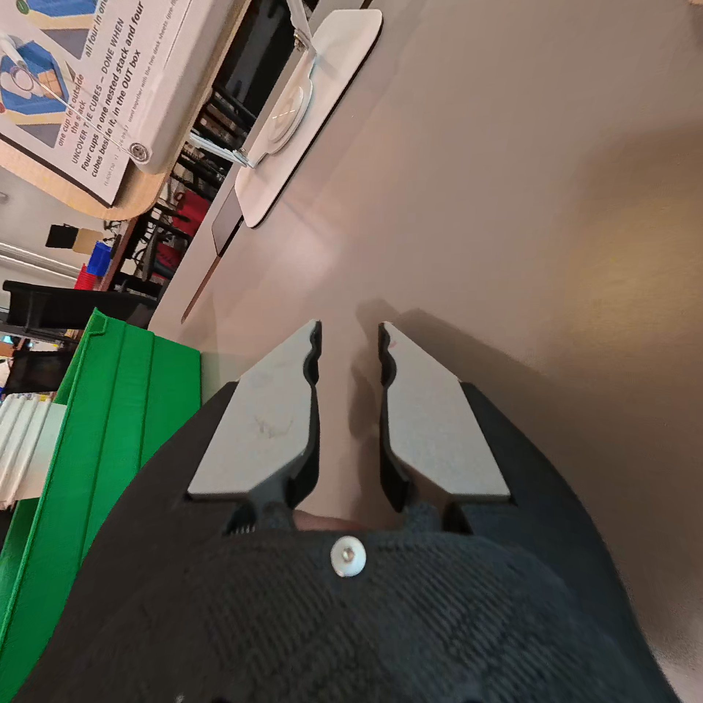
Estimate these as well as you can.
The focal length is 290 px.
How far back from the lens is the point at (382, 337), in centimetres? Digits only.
12.6
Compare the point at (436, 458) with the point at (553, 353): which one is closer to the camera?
point at (436, 458)
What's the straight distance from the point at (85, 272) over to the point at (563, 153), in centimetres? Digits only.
312.9
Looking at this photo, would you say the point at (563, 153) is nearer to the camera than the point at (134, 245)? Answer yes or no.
yes
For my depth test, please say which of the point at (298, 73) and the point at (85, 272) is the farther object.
point at (85, 272)
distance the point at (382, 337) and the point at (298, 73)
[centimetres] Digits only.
39.4
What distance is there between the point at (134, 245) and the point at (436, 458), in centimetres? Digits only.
300.9
